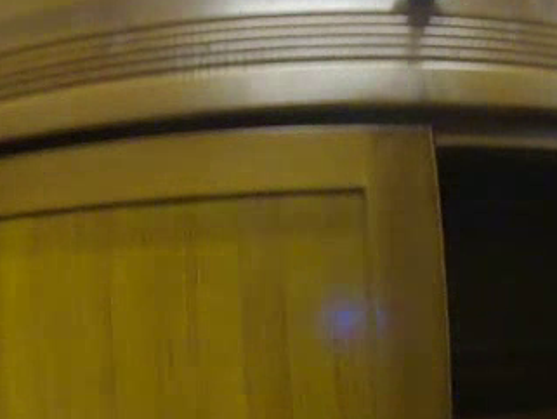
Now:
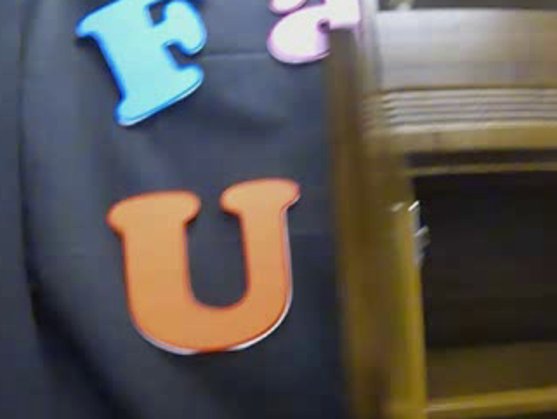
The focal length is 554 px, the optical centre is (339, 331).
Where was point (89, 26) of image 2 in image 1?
out of view
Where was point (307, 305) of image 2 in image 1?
hidden
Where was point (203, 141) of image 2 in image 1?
out of view
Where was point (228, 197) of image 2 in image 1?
out of view
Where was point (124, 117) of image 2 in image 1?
out of view
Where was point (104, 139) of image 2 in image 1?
out of view
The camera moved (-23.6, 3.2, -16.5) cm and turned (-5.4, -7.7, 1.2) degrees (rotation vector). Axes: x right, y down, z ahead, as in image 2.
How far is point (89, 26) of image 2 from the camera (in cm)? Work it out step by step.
Same point in image 1: out of view, so can't triangulate
Estimated depth ≈ 79.0 cm
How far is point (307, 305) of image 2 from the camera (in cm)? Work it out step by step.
Same point in image 1: hidden, so can't triangulate
Estimated depth ≈ 85.4 cm
